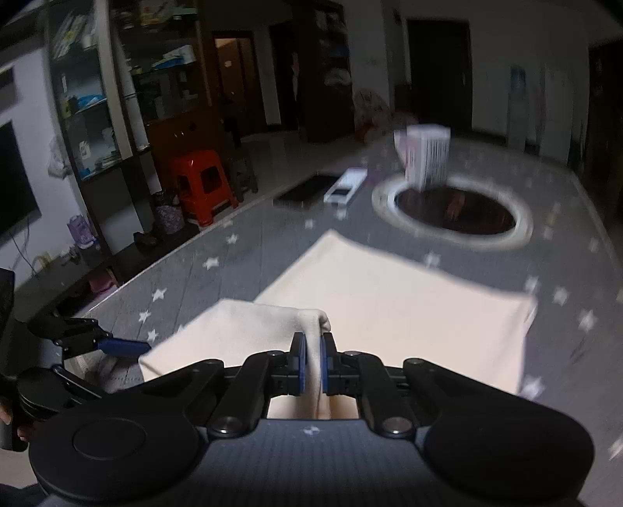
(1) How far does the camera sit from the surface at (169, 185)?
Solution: The depth is 190.0 cm.
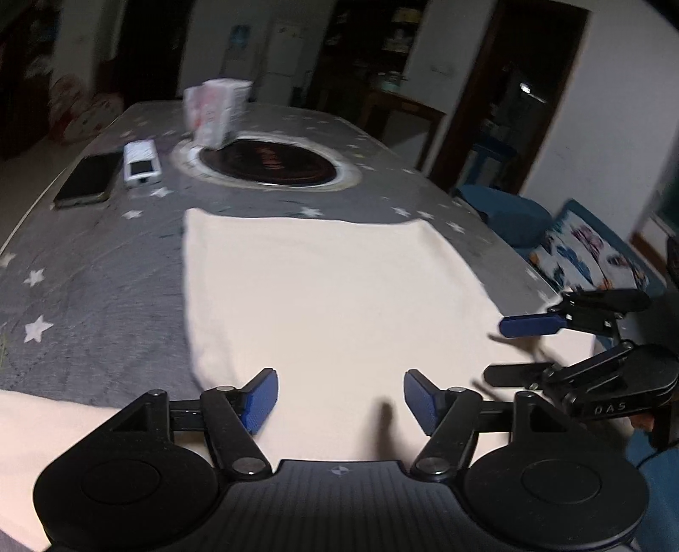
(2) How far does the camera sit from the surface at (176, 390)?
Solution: The depth is 15.5 cm.
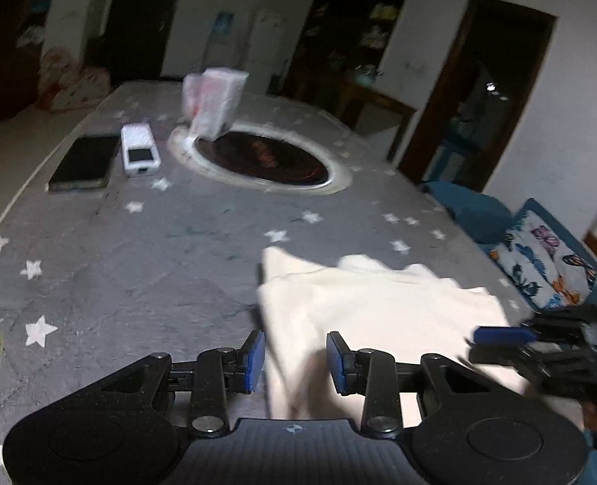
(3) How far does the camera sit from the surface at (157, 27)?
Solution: The depth is 318.8 cm.
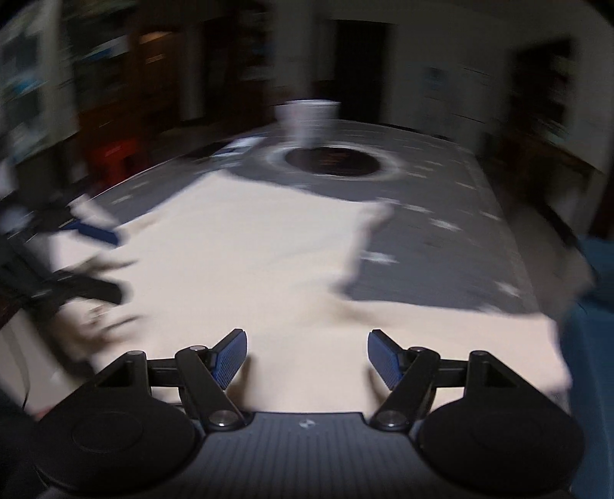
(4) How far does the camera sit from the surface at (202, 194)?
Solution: The depth is 39.0 cm.
